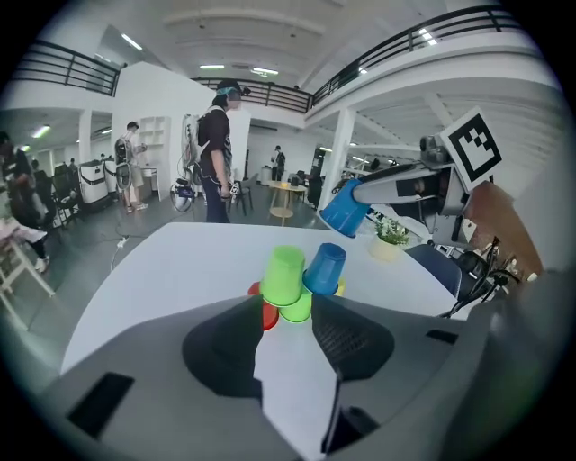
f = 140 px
Prompt: Which lies at the greater depth: the green cup located at column 281, row 287 or the potted plant?
Response: The potted plant

Prompt: Calculate the distance from the blue cup located at column 320, row 277 to the potted plant located at column 391, row 236. Measure in centimetres.
Response: 48.6 cm

Prompt: Confirm or deny: the green cup located at column 281, row 287 is wider than 14 cm. (Y/N)
Response: N

